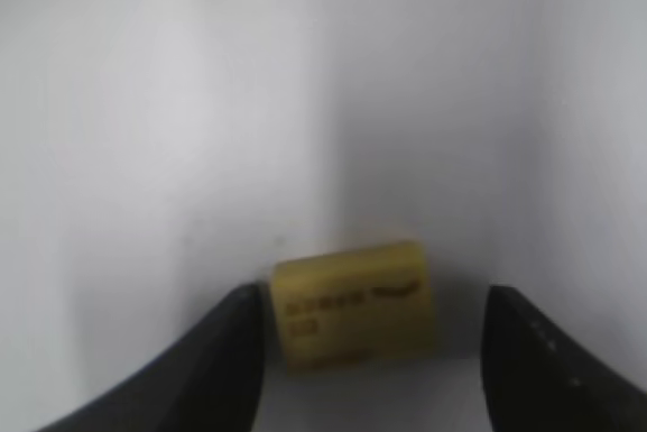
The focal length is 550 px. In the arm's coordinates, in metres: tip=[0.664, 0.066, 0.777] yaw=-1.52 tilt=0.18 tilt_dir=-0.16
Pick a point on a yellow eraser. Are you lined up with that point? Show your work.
Yellow eraser: pixel (354, 306)
Where the gripper would land: (371, 328)
Gap right in the image ≈ -0.004 m
Gap up in the image ≈ 0.006 m
Image right, in the arm's axes = (cos(yaw), sin(yaw)) = (cos(-1.52), sin(-1.52)) = (0.051, -0.999)
Image up, in the arm's axes = (-sin(yaw), cos(yaw)) = (0.999, 0.051)
Move = gap right * image right + gap up * image up = -0.004 * (0.051, -0.999) + 0.006 * (0.999, 0.051) = (0.006, 0.004) m
Goal = tip + move = (0.664, 0.066) + (0.006, 0.004) = (0.670, 0.070) m
Length of the move = sqrt(0.006^2 + 0.004^2) = 0.007 m
Lined up (within 0.02 m)? 0.007 < 0.02, so yes
